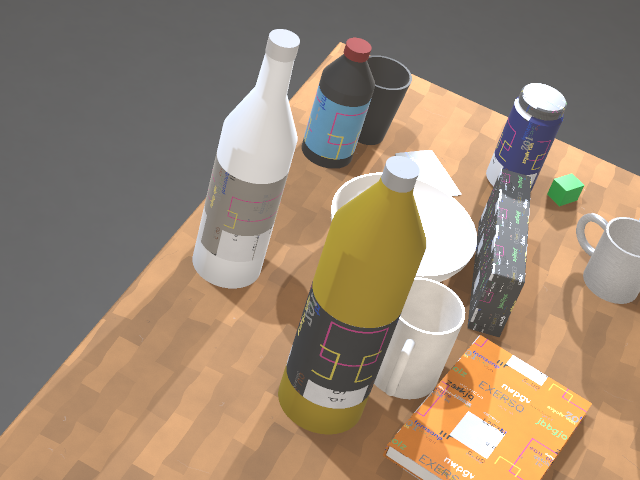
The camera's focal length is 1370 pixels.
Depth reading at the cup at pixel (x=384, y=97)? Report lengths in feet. about 5.4 feet
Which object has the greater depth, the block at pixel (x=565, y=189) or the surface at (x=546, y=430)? the block at pixel (x=565, y=189)
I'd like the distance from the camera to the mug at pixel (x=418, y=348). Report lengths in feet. about 4.4 feet
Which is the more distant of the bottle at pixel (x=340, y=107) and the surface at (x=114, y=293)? the surface at (x=114, y=293)
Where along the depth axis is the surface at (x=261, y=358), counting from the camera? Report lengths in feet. about 4.6 feet
